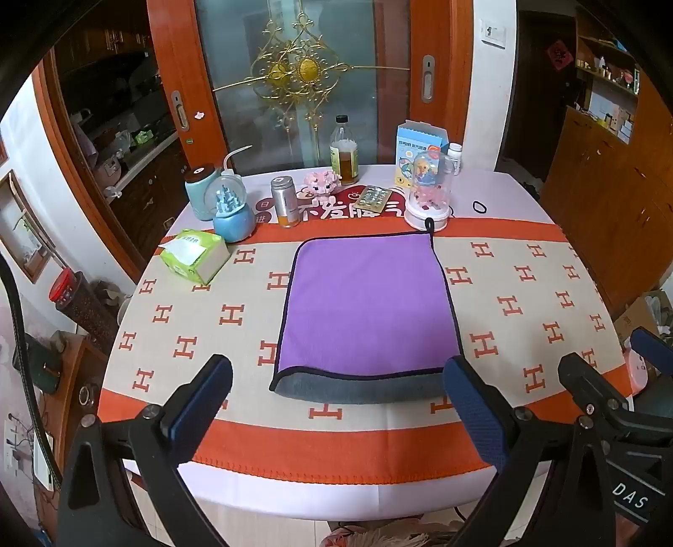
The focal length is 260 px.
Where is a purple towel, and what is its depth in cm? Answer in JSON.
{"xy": [368, 301], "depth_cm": 43.9}
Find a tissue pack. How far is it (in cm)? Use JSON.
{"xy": [195, 255], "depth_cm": 46.1}
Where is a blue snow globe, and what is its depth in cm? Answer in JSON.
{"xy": [233, 211], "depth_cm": 52.4}
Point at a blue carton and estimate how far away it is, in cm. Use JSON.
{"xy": [420, 144], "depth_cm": 55.0}
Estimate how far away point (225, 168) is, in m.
0.548
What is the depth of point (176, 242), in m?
0.481
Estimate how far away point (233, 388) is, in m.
0.358
